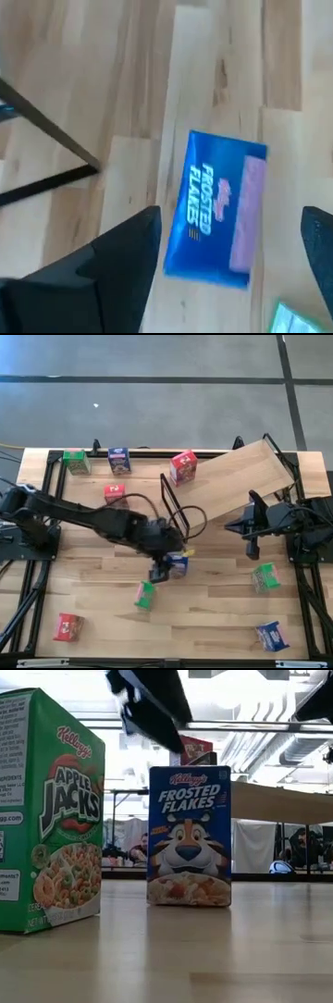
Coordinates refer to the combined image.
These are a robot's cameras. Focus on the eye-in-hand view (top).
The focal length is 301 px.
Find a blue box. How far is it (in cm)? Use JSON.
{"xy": [220, 208], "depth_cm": 14.5}
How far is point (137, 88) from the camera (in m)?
0.281
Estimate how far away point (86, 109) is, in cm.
27.3
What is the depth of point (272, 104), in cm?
29.2
